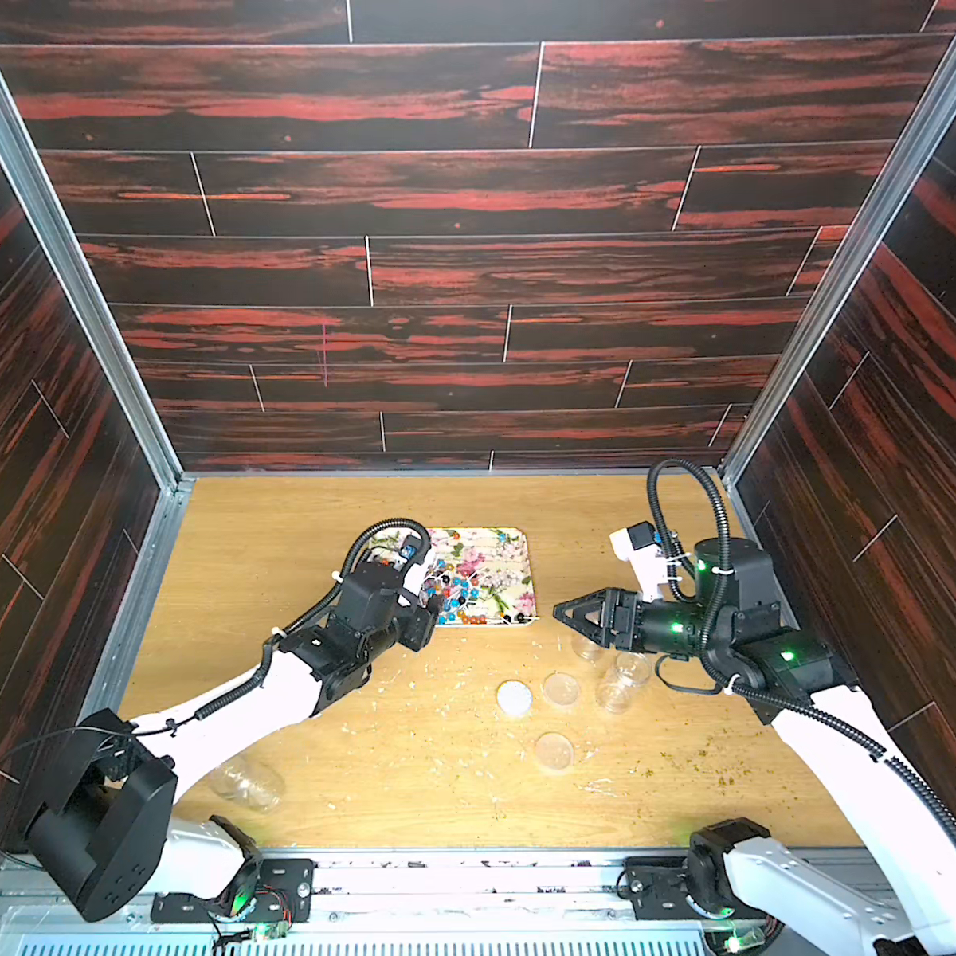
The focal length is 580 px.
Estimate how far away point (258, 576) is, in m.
1.07
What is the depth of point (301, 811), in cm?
82.2
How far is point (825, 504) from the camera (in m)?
0.97
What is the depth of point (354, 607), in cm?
63.1
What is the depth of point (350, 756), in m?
0.87
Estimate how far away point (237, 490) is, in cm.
121.1
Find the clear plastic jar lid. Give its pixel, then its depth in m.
(561, 690), 0.926 m
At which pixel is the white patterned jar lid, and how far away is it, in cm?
(515, 699), 90.7 cm
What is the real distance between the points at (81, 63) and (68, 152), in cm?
11.4
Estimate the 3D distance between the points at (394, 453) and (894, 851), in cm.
95.9
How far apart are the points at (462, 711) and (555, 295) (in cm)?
67.2
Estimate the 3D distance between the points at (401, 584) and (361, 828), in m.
0.39
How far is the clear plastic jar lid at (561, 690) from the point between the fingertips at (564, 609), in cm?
26.2
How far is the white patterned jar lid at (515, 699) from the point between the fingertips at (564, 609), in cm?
25.2
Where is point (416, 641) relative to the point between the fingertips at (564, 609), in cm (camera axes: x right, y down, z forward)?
-18.3, 4.7, 4.0
